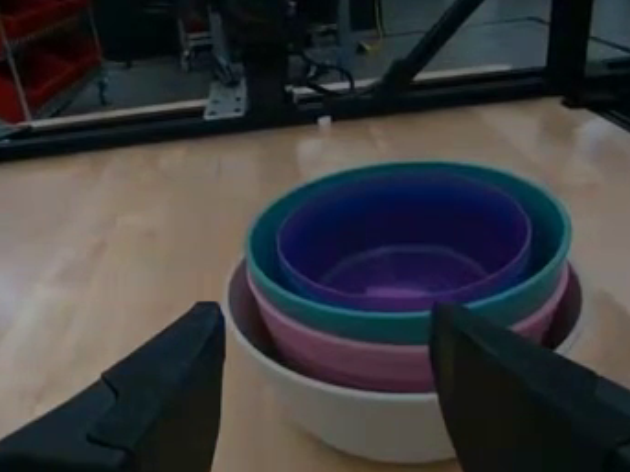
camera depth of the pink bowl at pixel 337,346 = 235 millimetres
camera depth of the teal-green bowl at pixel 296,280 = 268 millimetres
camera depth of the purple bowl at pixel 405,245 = 348 millimetres
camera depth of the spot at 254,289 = 265 millimetres
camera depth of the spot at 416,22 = 4592 millimetres
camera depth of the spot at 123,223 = 529 millimetres
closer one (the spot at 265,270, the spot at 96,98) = The spot at 265,270
